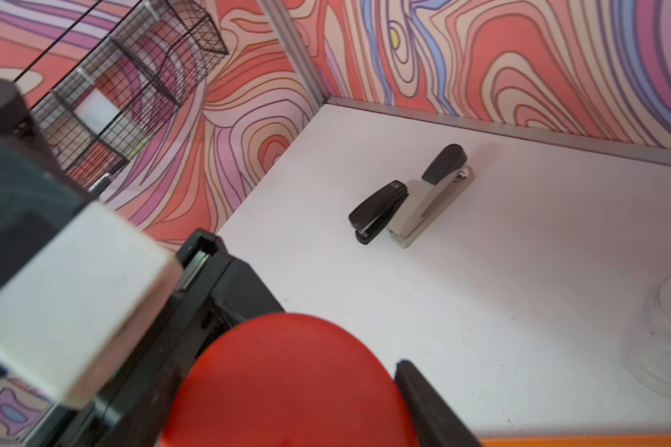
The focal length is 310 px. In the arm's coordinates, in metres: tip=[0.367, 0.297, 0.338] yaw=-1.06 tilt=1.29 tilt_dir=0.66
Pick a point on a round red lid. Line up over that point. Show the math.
Round red lid: at (286, 406)
Going straight down, the gripper lands at: (294, 379)
Error right in the picture: about 0.007 m (as if seen from straight overhead; perspective puts the point's pixel left of the landing spot)
Error up in the picture: about -0.011 m
Picture right, in the arm's axes = (cos(yaw), sin(yaw)) = (cos(-1.06), sin(-1.06)) = (0.489, -0.872)
Picture up, in the arm's axes = (-sin(yaw), cos(yaw)) = (0.872, 0.489)
Move = error right * picture right + error up * picture up = 0.007 * (0.489, -0.872) + (-0.011) * (0.872, 0.489) = (-0.006, -0.011) m
Target = tip + move = (0.367, 0.297) + (-0.006, -0.011) = (0.361, 0.286) m
Length of the move = sqrt((-0.006)^2 + (-0.011)^2) = 0.013 m
Already lined up (within 0.02 m)? 0.013 < 0.02, so yes
